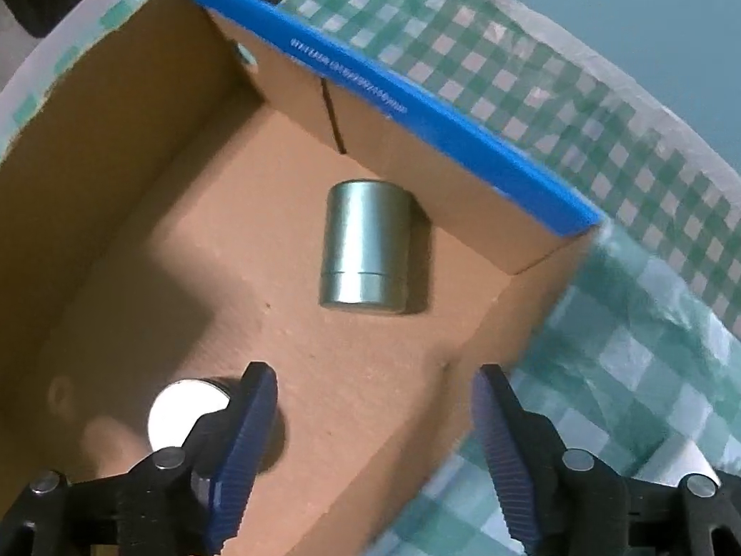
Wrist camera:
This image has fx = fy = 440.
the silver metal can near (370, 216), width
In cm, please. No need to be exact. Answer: approx. 4 centimeters
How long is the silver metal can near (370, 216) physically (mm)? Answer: approx. 63 millimeters
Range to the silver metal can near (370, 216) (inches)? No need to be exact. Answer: approx. 8 inches
